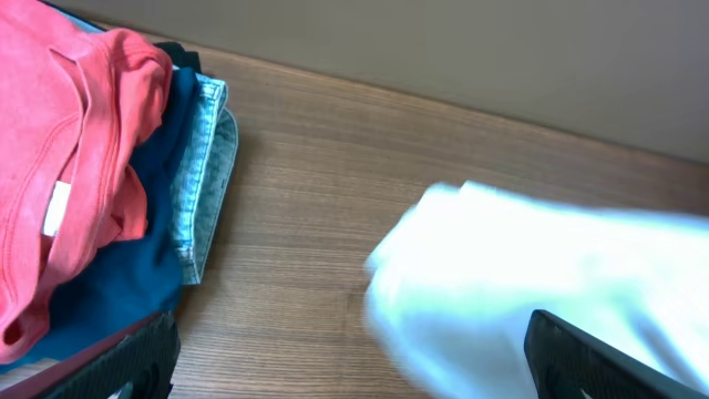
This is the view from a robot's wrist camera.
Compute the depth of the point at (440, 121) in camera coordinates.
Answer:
roughly 50.4 cm
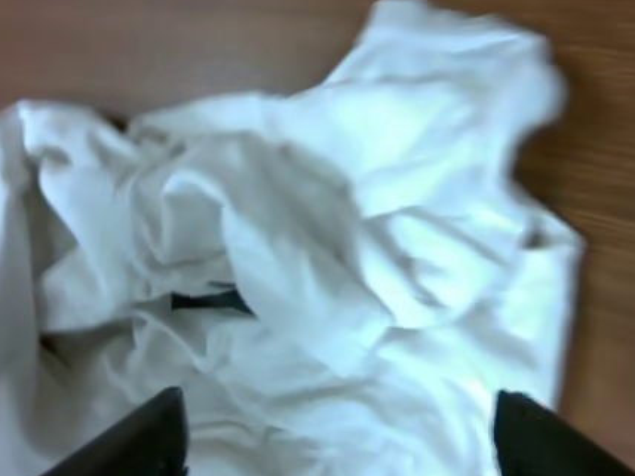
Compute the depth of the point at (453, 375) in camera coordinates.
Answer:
roughly 21.3 cm
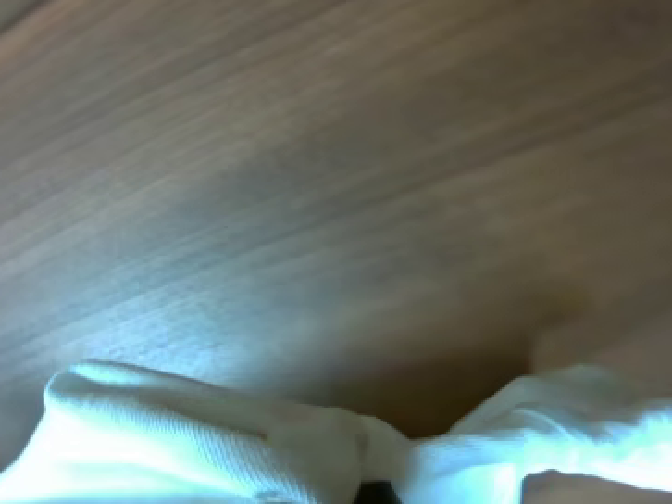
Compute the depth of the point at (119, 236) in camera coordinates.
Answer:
roughly 41.9 cm
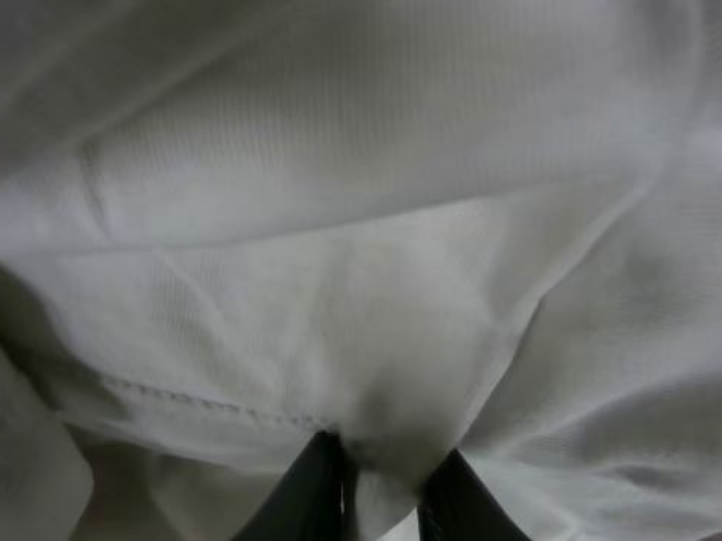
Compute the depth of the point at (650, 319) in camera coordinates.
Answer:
roughly 6.7 cm
